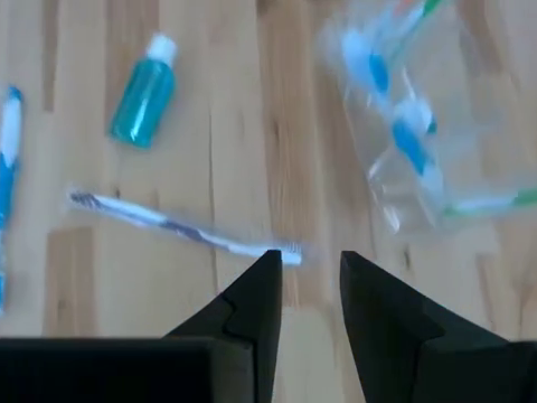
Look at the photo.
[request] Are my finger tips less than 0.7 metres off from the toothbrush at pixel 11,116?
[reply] Yes.
